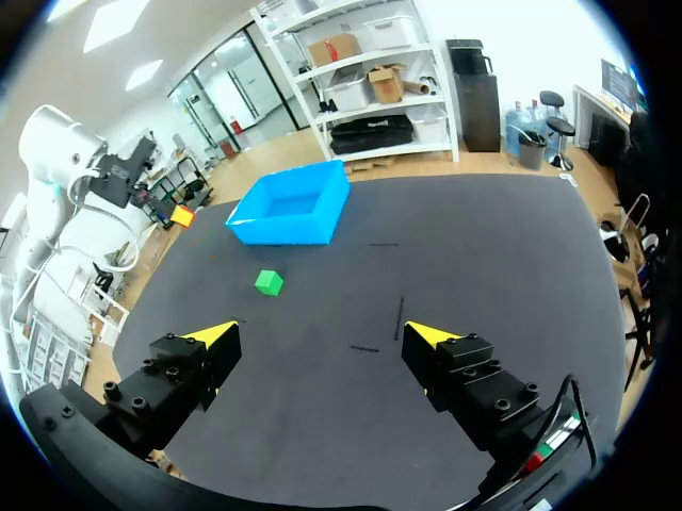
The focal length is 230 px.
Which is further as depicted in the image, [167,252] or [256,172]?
[256,172]

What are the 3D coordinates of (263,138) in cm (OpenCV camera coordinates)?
(-120.2, -202.1, 370.7)

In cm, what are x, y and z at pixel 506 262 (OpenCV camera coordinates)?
(24.3, 2.0, 23.8)

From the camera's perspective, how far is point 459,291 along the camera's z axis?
0.815ft

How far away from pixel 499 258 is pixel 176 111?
5747mm

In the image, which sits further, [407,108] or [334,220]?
[407,108]

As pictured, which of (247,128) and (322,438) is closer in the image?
(322,438)

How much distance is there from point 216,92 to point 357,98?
3.48 metres

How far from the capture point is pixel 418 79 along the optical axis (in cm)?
137.1

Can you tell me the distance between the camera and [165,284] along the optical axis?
0.54m

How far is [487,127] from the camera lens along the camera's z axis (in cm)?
127.6

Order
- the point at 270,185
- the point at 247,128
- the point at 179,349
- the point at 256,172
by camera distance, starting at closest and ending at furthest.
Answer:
the point at 179,349 < the point at 270,185 < the point at 256,172 < the point at 247,128

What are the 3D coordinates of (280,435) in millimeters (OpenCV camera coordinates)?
(-60, 234, 203)

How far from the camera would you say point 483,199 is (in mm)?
321

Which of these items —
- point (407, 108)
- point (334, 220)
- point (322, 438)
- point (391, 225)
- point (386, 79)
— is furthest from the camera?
point (407, 108)

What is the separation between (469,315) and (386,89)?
1558 mm

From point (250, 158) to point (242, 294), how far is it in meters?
3.57

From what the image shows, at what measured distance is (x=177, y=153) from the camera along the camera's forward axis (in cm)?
367.0

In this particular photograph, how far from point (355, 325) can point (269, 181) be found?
397 millimetres

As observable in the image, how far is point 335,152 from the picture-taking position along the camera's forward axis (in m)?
1.91

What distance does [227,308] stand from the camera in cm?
38.5

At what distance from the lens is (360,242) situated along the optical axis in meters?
0.37

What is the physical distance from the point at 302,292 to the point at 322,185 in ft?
0.82
